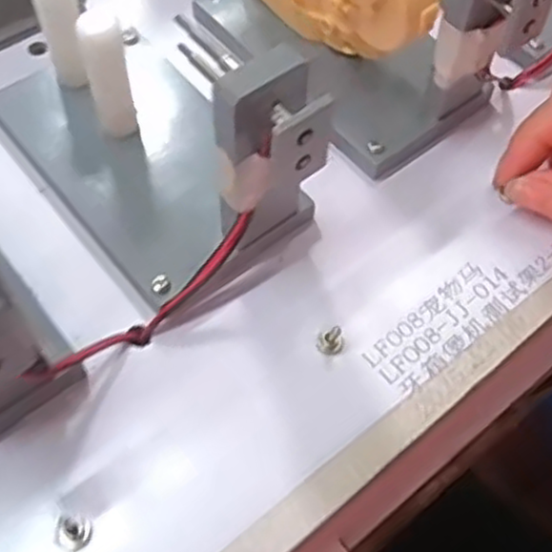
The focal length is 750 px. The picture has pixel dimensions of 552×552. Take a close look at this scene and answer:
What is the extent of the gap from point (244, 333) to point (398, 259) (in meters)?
0.063

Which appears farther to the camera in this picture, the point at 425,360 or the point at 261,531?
the point at 425,360

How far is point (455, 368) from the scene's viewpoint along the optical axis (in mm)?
249

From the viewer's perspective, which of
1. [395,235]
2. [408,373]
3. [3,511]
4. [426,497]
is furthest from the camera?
[426,497]

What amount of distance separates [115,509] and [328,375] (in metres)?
0.077

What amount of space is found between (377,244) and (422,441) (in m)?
0.089

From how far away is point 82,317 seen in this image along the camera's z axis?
0.254 metres

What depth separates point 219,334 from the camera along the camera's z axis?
0.254 m

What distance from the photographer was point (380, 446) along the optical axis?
0.235m

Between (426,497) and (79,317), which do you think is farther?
(426,497)

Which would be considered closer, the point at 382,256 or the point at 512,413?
the point at 382,256

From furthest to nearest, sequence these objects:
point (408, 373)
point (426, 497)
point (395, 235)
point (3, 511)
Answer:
1. point (426, 497)
2. point (395, 235)
3. point (408, 373)
4. point (3, 511)

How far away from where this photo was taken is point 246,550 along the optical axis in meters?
0.218

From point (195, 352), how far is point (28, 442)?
58 millimetres

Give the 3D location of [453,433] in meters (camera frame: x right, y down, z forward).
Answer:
(0.074, 0.066, 0.310)

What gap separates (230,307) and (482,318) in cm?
8.8

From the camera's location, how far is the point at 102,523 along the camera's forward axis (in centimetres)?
22.2

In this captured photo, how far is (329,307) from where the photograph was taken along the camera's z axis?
0.259 metres

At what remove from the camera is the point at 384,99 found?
0.303 meters

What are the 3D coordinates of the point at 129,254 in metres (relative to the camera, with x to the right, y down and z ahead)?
(-0.051, -0.008, 0.263)

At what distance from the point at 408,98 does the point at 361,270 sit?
82 millimetres

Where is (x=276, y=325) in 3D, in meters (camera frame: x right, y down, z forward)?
(0.000, 0.017, 0.255)

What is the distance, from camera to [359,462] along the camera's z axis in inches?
9.18
